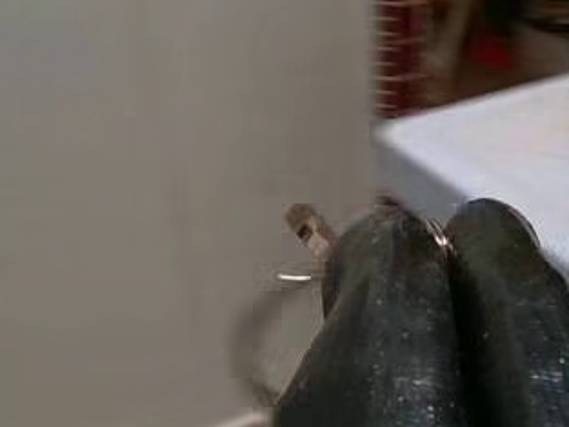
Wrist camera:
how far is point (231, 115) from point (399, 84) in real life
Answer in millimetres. Approx. 219 mm.
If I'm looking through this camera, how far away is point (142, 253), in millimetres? Approx. 944 mm.
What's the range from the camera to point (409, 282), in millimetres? Approx. 72 mm.
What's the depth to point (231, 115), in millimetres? Approx. 910 mm.
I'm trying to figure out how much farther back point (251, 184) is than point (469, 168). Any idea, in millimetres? Approx. 505 mm.
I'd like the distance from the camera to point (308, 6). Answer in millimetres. Approx. 888 mm.
